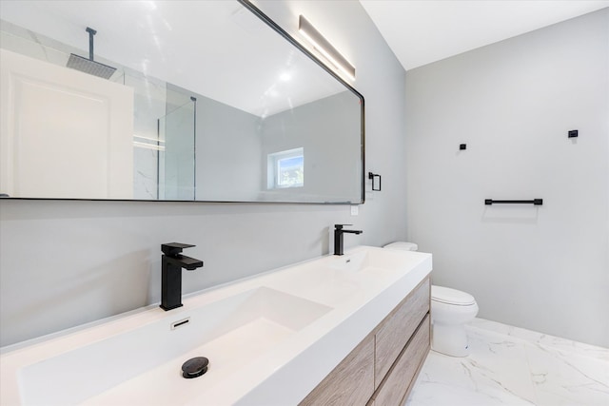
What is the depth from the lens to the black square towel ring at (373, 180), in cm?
198.0
